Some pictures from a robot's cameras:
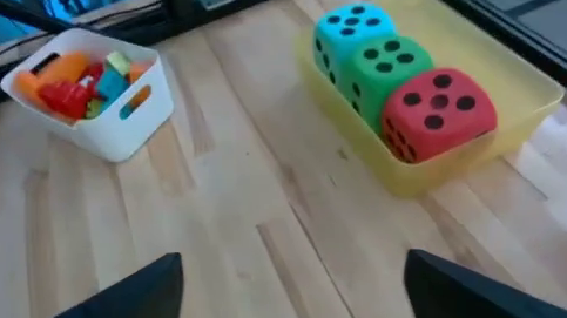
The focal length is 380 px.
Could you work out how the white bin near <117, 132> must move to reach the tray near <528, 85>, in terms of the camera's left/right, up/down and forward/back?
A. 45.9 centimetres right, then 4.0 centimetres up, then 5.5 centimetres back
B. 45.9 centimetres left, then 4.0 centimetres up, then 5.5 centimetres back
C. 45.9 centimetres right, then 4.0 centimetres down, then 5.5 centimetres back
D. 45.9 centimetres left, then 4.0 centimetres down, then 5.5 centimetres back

A

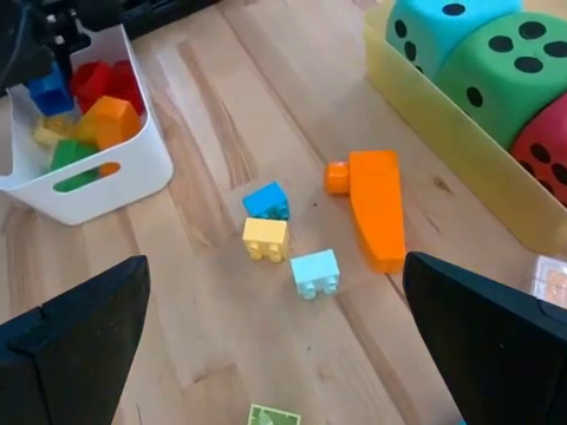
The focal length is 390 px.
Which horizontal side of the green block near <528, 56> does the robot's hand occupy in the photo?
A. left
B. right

A

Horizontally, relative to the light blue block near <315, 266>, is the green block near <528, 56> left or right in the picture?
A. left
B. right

B

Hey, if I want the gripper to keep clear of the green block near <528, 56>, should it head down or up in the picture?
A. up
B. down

B

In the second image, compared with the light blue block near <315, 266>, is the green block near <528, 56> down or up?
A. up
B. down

A

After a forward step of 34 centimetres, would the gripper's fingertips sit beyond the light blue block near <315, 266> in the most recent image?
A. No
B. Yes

B

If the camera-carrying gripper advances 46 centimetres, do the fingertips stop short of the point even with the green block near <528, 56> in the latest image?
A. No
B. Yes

A

